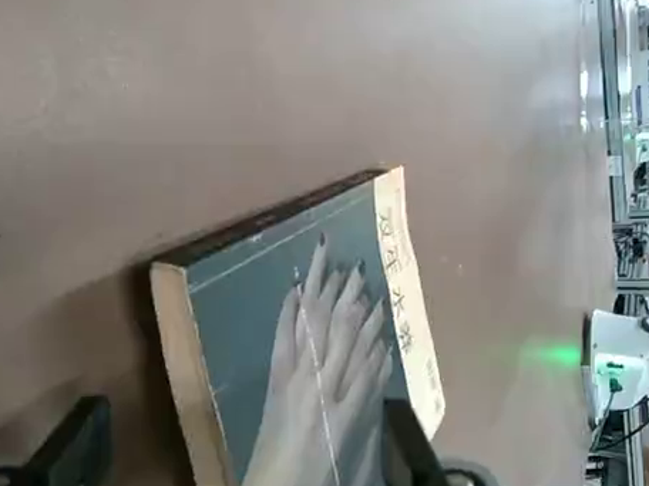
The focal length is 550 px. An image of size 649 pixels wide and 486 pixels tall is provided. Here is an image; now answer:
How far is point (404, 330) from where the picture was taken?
12.66 inches

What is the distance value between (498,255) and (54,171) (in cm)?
49.9

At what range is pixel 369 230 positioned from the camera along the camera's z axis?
0.942 feet

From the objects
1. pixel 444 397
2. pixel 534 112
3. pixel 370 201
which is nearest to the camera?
pixel 370 201

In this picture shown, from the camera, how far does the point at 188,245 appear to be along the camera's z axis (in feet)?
0.66

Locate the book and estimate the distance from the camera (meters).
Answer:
(305, 355), 0.216 meters

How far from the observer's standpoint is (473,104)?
1.715ft

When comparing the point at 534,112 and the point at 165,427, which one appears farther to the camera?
the point at 534,112

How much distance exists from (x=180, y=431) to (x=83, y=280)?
0.07 meters

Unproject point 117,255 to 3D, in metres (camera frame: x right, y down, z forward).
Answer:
(-0.067, 0.004, 0.174)

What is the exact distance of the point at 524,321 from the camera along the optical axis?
2.215ft

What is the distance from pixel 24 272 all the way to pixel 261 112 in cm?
12.8

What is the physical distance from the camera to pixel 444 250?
0.44 metres

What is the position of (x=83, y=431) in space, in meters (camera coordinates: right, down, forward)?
(-0.054, 0.042, 0.120)

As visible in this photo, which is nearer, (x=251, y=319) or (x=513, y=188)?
(x=251, y=319)

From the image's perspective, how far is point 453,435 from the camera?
449 millimetres

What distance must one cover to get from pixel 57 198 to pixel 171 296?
4.5 cm

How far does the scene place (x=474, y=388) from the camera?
1.644 feet
